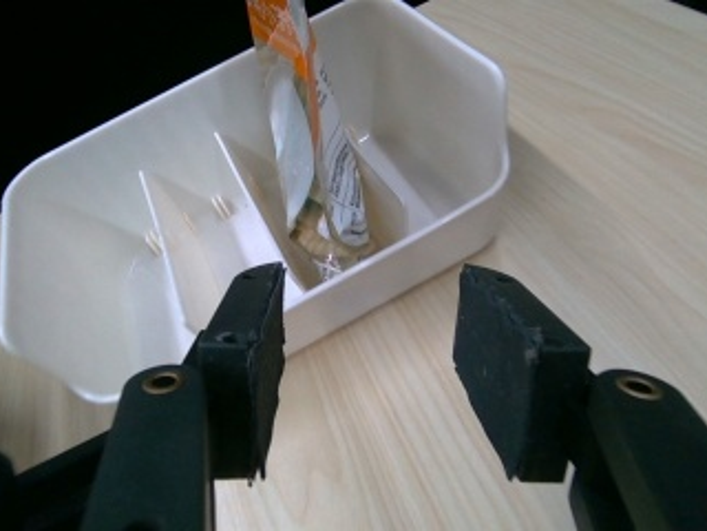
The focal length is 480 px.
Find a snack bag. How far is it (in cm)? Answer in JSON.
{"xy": [317, 155], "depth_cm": 22.6}
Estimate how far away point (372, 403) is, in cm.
22.6
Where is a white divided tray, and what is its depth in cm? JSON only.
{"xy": [164, 164], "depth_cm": 30.6}
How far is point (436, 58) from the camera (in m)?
0.239
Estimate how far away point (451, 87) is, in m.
0.240
